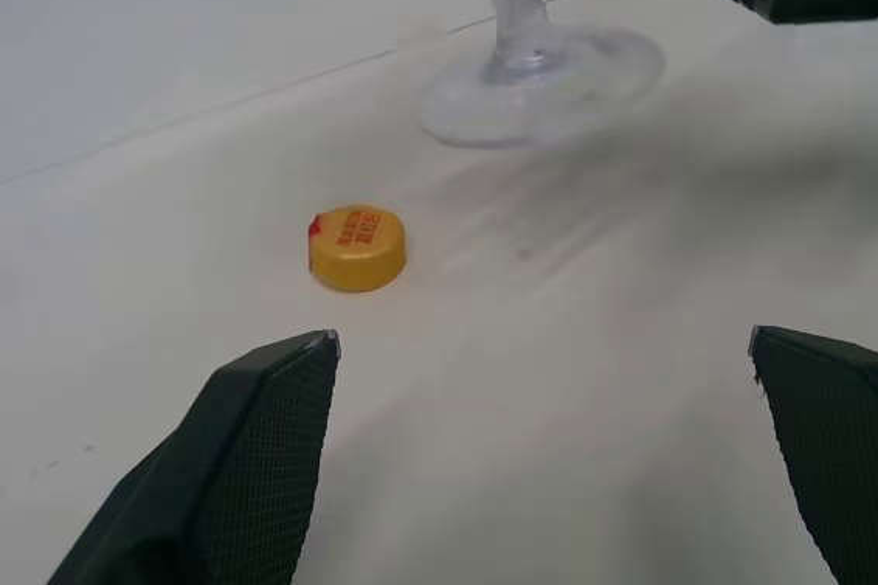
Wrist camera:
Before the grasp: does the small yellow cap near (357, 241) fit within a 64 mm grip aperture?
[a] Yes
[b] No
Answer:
[a]
